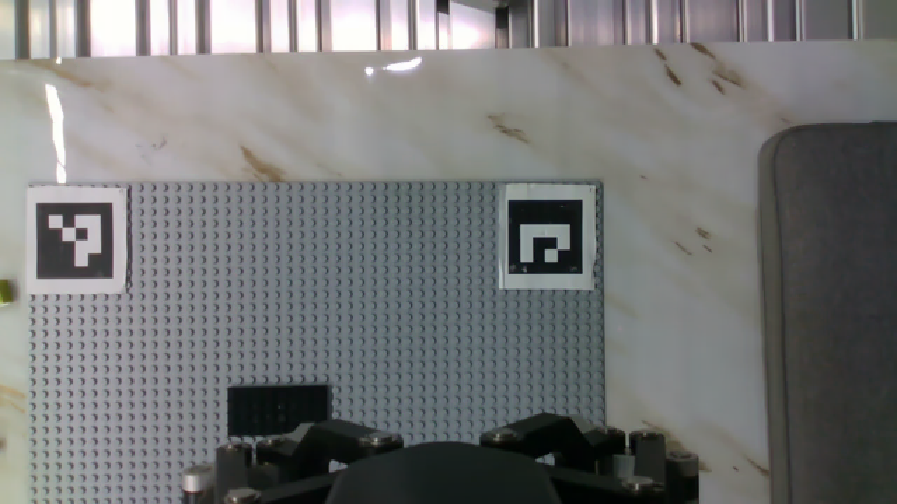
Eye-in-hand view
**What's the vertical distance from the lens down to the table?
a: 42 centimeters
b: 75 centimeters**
a

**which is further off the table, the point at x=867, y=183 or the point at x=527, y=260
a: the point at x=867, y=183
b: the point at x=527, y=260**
a

